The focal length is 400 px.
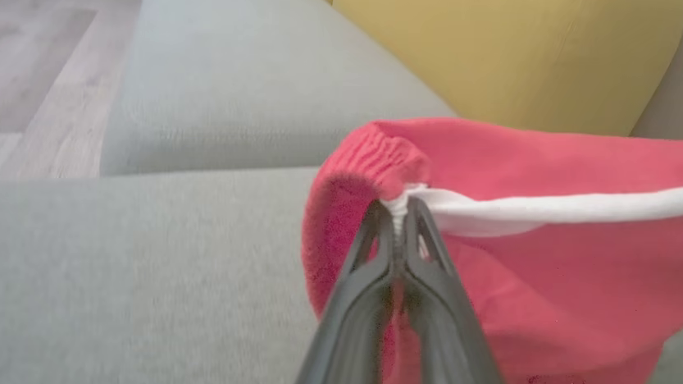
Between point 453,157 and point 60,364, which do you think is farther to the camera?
point 60,364

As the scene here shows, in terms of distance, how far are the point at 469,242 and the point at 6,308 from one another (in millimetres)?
269

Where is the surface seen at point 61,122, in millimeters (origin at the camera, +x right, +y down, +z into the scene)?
(-730, -183, 1126)

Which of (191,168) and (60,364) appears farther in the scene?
(191,168)

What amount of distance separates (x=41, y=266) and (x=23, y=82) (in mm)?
1310

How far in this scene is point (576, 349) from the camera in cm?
12.8

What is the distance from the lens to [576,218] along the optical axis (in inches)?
4.34

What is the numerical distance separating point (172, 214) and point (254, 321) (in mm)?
129

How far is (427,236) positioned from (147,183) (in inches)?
13.44

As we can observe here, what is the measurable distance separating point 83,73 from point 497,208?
5.297 ft

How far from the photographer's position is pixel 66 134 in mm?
1085

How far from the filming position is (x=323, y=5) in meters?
1.27

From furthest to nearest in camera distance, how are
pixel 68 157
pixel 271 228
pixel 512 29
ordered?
pixel 68 157 > pixel 512 29 > pixel 271 228

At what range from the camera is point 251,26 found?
0.85m

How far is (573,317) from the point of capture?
0.425ft

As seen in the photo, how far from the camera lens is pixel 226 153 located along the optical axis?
1.779ft

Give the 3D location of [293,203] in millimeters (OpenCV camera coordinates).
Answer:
(-41, 10, 369)

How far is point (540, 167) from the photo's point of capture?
11.9 centimetres

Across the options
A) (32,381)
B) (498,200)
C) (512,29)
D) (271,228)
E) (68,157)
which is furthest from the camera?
(68,157)

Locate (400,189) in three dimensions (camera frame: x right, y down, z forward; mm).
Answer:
(15, -1, 100)

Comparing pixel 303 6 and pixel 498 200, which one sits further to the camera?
pixel 303 6

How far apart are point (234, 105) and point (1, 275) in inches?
13.84

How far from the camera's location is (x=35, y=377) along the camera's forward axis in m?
0.22
